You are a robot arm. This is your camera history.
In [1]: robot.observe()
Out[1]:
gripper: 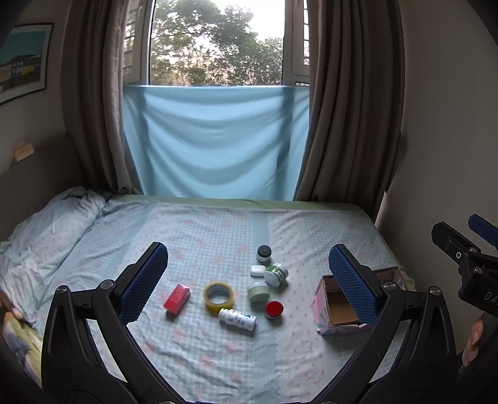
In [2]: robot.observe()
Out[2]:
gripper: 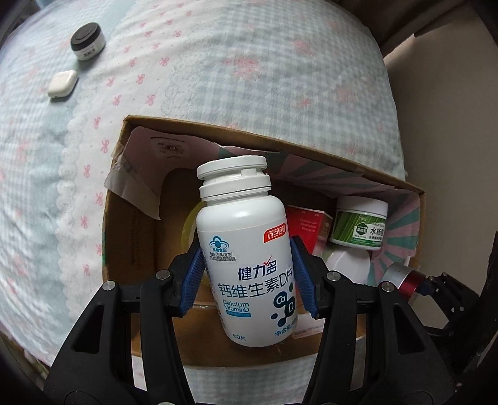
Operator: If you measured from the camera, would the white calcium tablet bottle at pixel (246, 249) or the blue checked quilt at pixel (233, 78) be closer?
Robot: white calcium tablet bottle
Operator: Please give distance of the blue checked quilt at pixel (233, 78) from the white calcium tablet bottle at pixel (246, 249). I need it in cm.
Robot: 23.1
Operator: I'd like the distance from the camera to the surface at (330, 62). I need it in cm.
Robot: 27.3
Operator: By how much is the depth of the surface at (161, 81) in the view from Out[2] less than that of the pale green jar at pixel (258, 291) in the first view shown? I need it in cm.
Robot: 36.8
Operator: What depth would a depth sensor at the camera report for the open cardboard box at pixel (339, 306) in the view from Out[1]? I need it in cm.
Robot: 54.4
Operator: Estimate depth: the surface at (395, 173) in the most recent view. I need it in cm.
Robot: 30.6
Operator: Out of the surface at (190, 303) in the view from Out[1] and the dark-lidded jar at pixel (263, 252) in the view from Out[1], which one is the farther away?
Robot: dark-lidded jar at pixel (263, 252) in the view from Out[1]
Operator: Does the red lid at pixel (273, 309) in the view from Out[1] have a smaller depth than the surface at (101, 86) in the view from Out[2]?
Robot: Nope.
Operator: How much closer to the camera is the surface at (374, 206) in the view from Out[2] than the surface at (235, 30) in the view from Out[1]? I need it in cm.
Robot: 72.6
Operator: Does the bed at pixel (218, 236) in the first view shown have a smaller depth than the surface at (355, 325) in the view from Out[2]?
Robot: Nope.
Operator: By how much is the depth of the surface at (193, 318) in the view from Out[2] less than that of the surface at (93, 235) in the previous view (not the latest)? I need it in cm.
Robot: 64.7
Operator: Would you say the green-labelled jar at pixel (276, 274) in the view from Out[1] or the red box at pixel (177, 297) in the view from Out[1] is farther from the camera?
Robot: green-labelled jar
